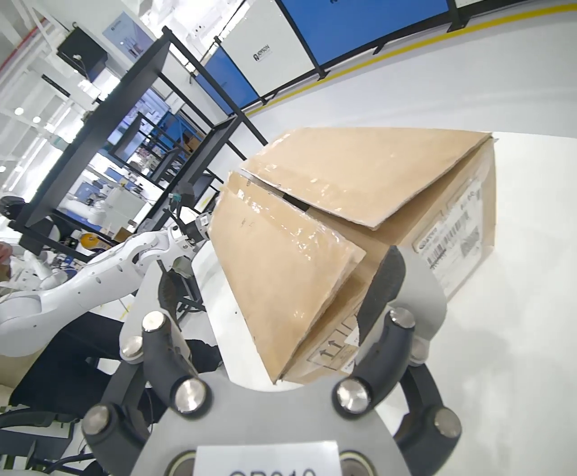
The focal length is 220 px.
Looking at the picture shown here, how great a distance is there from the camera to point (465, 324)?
0.732 ft

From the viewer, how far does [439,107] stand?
1.18 metres

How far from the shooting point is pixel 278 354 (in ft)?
0.54

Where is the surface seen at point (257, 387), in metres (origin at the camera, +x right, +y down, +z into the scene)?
(-0.032, 0.228, 0.351)

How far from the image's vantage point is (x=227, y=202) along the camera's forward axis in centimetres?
35.0

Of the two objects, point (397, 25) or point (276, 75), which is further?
point (276, 75)

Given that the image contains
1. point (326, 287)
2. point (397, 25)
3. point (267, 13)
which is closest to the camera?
point (326, 287)

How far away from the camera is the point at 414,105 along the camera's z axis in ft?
4.36

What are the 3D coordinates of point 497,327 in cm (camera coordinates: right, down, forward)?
(22.2, 8.2, 20.5)

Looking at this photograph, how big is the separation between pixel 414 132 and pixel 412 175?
6.3 centimetres

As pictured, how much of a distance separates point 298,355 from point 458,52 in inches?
85.01

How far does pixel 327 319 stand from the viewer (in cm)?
16.6

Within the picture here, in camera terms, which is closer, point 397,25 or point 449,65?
point 449,65

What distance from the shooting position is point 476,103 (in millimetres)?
1028

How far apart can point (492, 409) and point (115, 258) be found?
0.66 meters

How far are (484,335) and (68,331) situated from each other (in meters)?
1.03

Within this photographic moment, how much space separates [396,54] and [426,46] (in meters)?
0.28

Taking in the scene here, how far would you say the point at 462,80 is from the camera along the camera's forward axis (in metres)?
1.16

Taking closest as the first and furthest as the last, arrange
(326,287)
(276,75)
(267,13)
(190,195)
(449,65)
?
1. (326,287)
2. (190,195)
3. (449,65)
4. (267,13)
5. (276,75)

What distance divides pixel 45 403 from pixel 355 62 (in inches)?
129.40

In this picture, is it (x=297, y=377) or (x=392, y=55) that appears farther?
(x=392, y=55)

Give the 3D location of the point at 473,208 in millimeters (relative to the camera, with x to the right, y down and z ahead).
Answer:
(167, -31, 175)

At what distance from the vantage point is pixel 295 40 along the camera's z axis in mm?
2313
